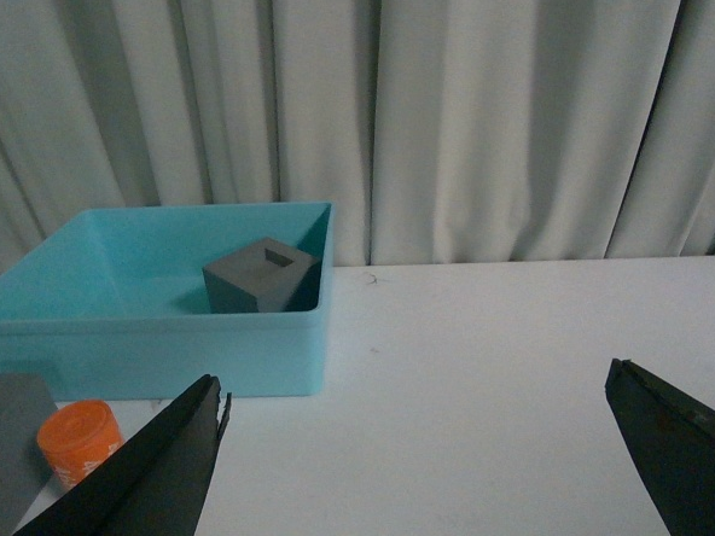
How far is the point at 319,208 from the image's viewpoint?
0.588 meters

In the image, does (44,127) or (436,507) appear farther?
(44,127)

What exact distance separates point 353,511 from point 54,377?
0.964 ft

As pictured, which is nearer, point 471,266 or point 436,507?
point 436,507

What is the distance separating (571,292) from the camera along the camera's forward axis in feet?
1.930

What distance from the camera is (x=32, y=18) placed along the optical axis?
0.484 metres

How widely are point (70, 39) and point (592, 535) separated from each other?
0.663m

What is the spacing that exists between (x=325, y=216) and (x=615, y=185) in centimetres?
35.5

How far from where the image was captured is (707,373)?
0.465 metres

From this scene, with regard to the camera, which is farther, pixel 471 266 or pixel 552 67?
pixel 471 266

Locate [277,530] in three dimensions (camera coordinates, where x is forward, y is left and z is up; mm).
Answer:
(341, 58, -189)

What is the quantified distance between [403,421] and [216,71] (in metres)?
0.404

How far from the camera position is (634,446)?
9.3cm

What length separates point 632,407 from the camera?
0.093 m

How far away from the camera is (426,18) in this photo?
0.475 metres

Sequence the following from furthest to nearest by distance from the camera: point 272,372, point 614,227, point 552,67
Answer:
point 614,227 > point 552,67 > point 272,372

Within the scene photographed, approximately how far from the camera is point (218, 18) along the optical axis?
0.475 metres

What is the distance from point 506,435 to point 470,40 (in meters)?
0.388

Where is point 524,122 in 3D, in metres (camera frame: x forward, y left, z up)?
(0.554, -0.193, 0.168)

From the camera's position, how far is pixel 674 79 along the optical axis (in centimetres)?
51.2

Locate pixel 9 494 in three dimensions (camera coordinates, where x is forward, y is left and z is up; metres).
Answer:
(0.340, 0.250, -0.163)

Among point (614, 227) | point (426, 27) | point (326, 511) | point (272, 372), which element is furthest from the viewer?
point (614, 227)

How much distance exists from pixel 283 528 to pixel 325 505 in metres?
0.034
